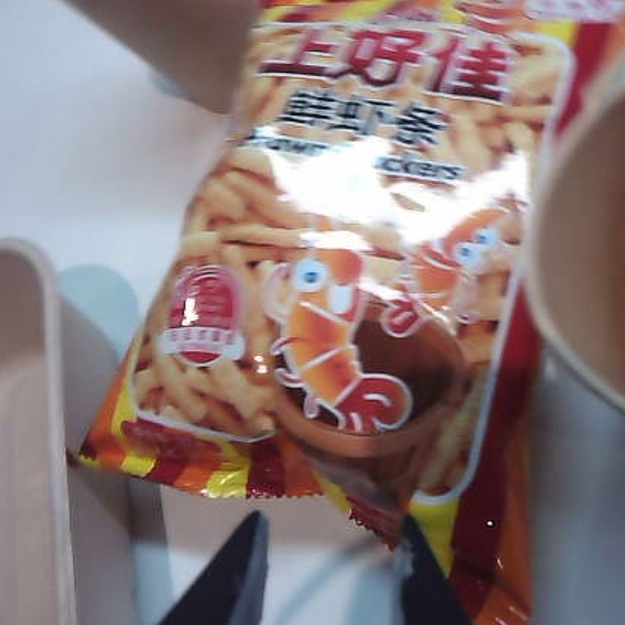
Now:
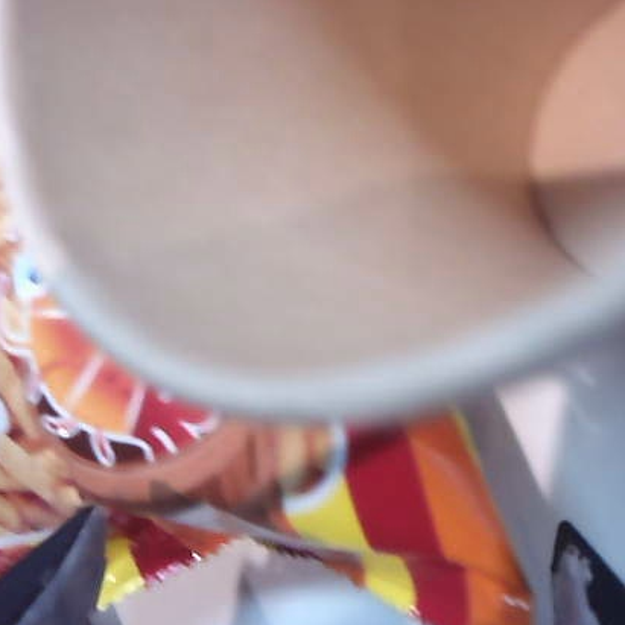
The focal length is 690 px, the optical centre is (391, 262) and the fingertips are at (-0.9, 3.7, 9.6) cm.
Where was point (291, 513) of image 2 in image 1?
[415, 502]
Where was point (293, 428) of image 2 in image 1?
[445, 454]
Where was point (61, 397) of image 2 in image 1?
[298, 362]
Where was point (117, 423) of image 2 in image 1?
[330, 396]
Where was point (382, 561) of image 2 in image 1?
[447, 554]
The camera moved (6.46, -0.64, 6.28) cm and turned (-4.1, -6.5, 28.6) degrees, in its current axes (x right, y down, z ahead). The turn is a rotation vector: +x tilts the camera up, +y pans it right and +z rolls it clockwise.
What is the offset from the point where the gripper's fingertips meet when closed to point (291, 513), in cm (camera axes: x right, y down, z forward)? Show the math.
Same point in image 1: (415, 502)
Lens distortion: small
Without the rotation = (415, 502) rotated by (4.1, 6.5, -28.6) degrees = (590, 394)
Disparity in x = 590 - 291 = 299 px
Pixels from centre = 590 - 391 = 199 px
Depth = (focal length * move right - pixels from centre * move ahead) / disparity = (690 * 6.46 - 199 * 6.28) / 299 = (4457.4 - 1249.72) / 299 = 3207.68 / 299 = 10.7 cm
Right of the camera = (x - centre x) * depth / focal length = (291 - 391) * 10.7 / 690 = -1.6 cm
Down from the camera = (y - centre y) * depth / focal length = (513 - 262) * 10.7 / 690 = 3.9 cm
Offset = (right, down, depth) - fingertips = (-1.6, 3.9, 10.7) - (-0.9, 3.7, 9.6) = (-0.7, 0.2, 1.1) cm
Would closing now pinch that exact spot? maybe
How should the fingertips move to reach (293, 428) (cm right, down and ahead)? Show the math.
Same point in image 1: (445, 454)
Lens distortion: small
Without the rotation = (445, 454) rotated by (4.1, 6.5, -28.6) degrees = (595, 339)
Disparity in x = 595 - 293 = 302 px
Pixels from centre = 595 - 391 = 204 px
Depth = (focal length * move right - pixels from centre * move ahead) / disparity = (690 * 6.46 - 204 * 6.28) / 302 = (4457.4 - 1281.12) / 302 = 3176.28 / 302 = 10.5 cm
Right of the camera = (x - centre x) * depth / focal length = (293 - 391) * 10.5 / 690 = -1.5 cm
Down from the camera = (y - centre y) * depth / focal length = (428 - 262) * 10.5 / 690 = 2.5 cm
Offset = (right, down, depth) - fingertips = (-1.5, 2.5, 10.5) - (-0.9, 3.7, 9.6) = (-0.6, -1.2, 0.9) cm
Would closing now pinch that exact spot? maybe
